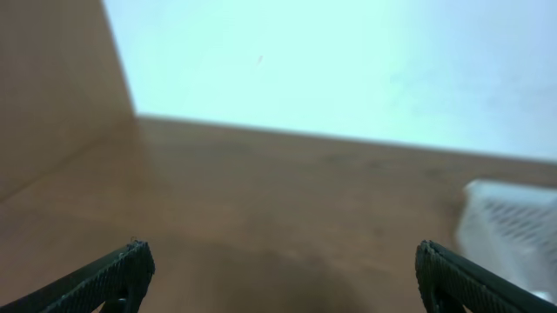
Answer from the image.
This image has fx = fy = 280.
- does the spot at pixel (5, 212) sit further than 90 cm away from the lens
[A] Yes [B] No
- B
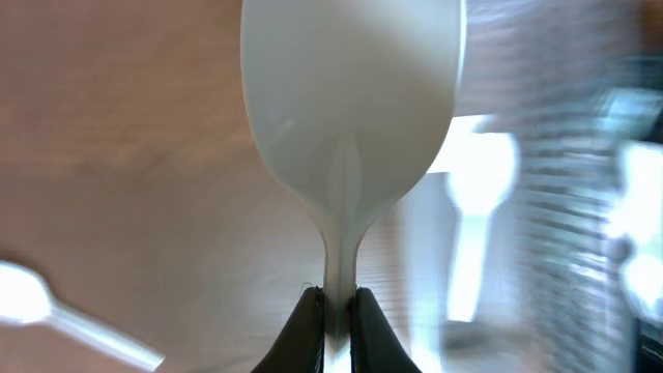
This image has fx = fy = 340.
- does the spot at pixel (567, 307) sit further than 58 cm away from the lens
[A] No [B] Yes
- A
